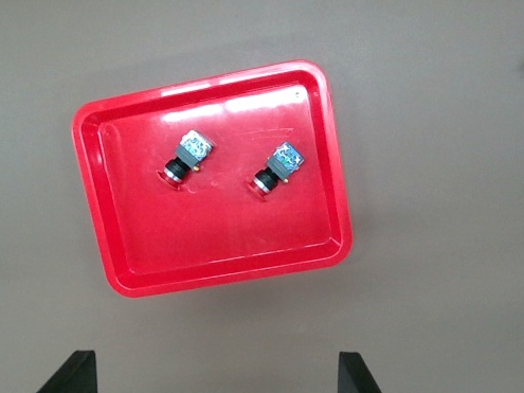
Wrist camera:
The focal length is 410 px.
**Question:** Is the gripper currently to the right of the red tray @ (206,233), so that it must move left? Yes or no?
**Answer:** Yes.

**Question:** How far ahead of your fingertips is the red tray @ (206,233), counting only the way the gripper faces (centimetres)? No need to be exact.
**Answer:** Roughly 40 cm.

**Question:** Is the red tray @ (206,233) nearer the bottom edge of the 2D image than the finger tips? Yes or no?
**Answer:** No.

